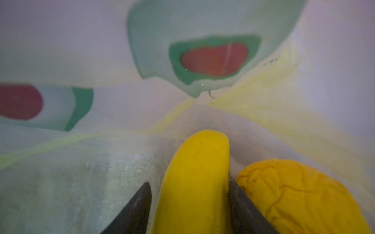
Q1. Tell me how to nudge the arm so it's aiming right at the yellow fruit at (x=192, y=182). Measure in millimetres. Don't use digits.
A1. Four millimetres to the right; ten millimetres up

